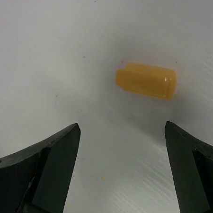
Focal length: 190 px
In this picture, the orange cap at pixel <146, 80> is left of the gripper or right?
The answer is right.

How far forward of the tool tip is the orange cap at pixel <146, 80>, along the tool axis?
The orange cap at pixel <146, 80>: 2.6 cm.

